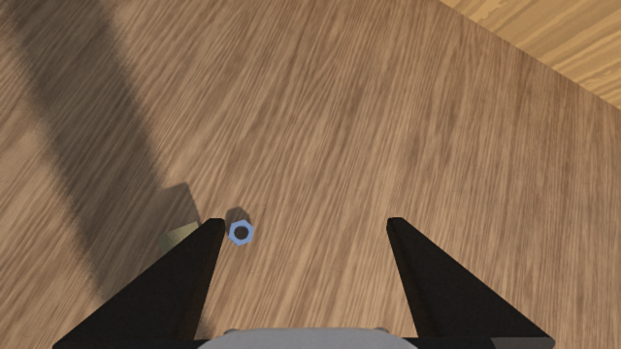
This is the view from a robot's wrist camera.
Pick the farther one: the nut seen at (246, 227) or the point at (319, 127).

The point at (319, 127) is further.

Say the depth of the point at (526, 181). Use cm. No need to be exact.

Maybe 52 cm.

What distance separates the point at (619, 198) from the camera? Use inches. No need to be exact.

It's roughly 23 in from the lens.

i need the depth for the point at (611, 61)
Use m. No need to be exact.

Estimated at 0.56 m.

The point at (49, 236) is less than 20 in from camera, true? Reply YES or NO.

YES

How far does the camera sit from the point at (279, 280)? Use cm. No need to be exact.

Maybe 37 cm.

